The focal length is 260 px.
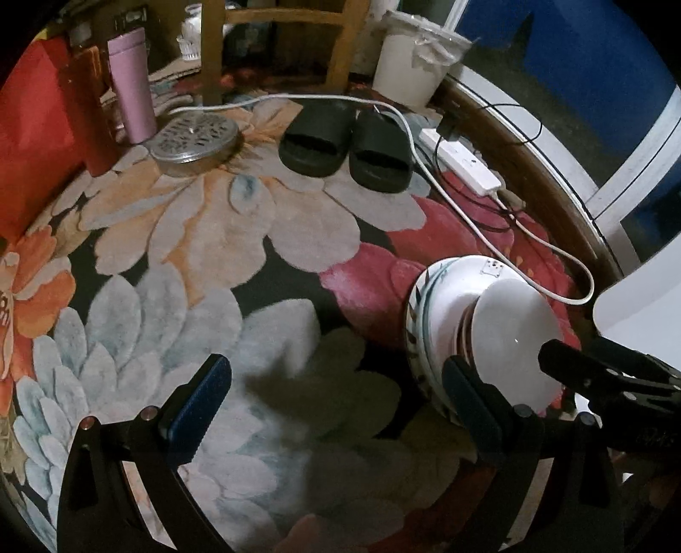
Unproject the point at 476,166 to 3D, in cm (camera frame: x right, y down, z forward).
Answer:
(26.8, -22.9, 42.6)

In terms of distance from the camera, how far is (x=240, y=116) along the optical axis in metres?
0.39

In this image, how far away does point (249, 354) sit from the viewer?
22.2 centimetres

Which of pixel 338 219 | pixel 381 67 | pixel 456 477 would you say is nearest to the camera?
pixel 456 477

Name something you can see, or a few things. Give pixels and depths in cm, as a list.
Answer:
- round perforated metal lid (194,142): 28.4 cm

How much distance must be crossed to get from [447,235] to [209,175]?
0.34 meters

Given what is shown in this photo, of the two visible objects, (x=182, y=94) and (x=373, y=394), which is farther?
(x=182, y=94)

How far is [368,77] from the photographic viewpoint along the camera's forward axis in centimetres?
59.4

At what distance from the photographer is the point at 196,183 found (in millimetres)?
298

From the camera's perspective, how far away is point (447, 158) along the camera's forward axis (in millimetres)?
427

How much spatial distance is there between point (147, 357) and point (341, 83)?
611mm

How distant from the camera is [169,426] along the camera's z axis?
0.196ft

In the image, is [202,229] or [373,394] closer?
[373,394]

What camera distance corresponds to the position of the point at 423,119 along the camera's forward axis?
52.7cm

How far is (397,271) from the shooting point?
0.30 meters

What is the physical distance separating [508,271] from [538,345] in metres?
0.12

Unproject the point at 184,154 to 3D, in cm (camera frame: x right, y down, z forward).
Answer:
(-20.5, -17.0, 27.1)

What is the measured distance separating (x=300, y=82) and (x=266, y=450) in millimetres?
714
